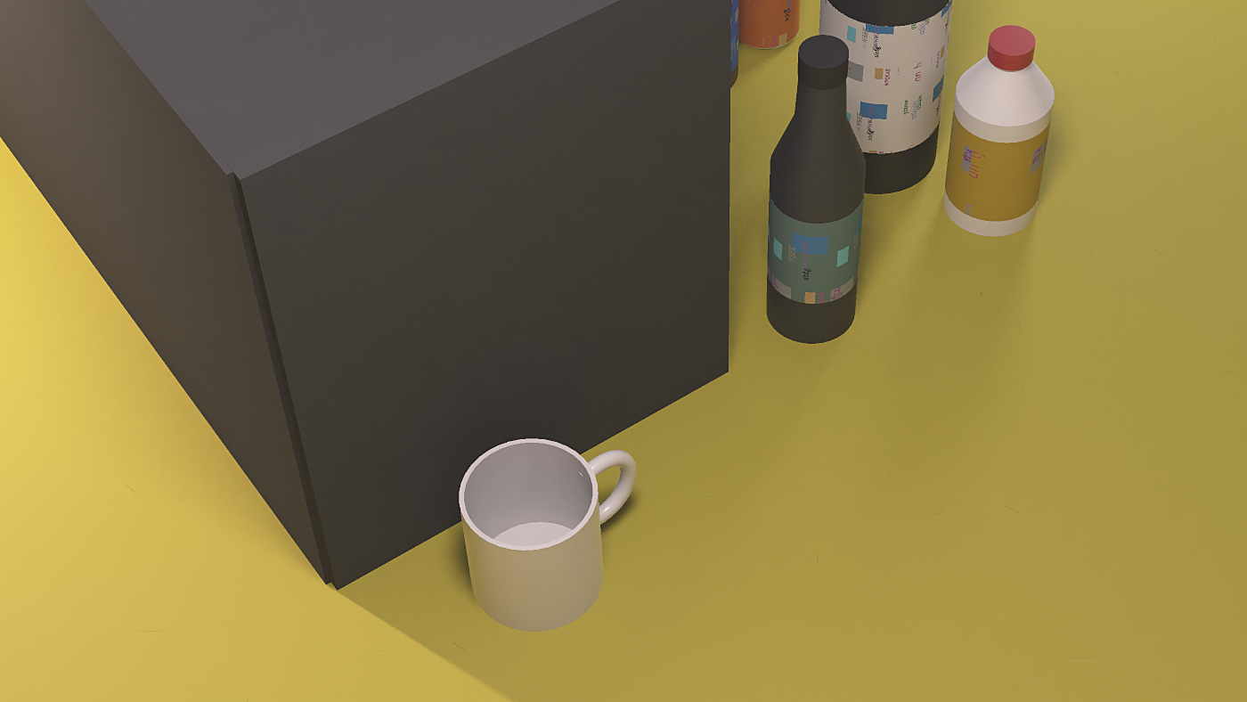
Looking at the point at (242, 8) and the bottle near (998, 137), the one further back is the bottle near (998, 137).
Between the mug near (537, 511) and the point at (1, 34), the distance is 0.47 m.
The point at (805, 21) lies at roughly 1.64 m from the camera.
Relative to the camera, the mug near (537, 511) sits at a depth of 1.33 m.
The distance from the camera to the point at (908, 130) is 1.48 m.
